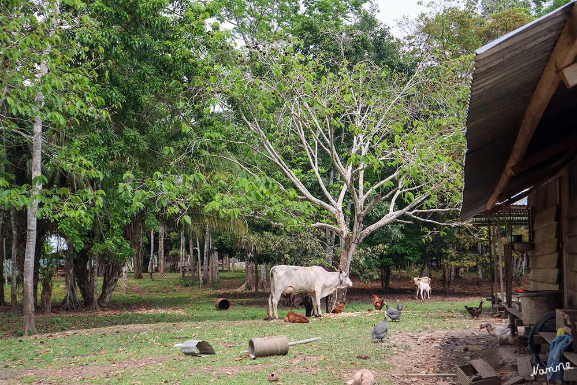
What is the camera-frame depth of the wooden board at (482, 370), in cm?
621.5
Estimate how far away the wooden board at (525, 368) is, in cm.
627.1
